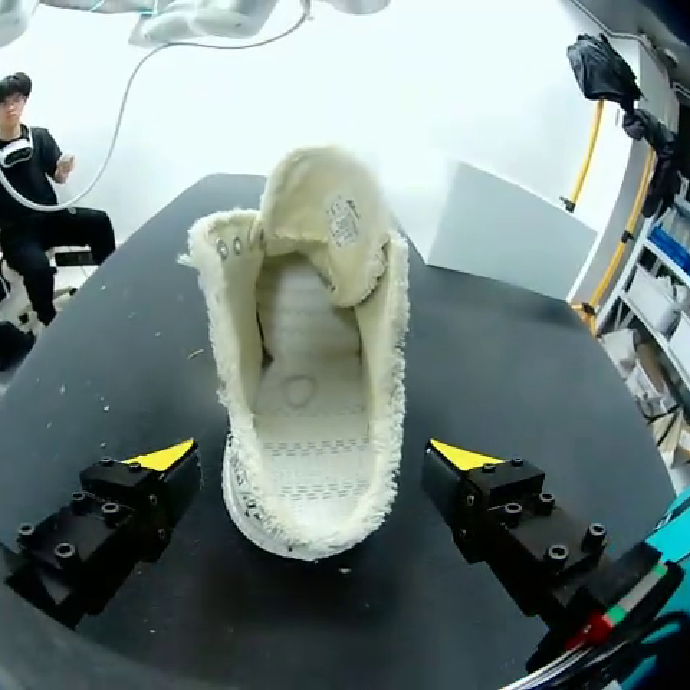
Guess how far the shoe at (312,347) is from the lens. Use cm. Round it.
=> 20 centimeters
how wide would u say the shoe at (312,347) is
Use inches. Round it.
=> 3 inches
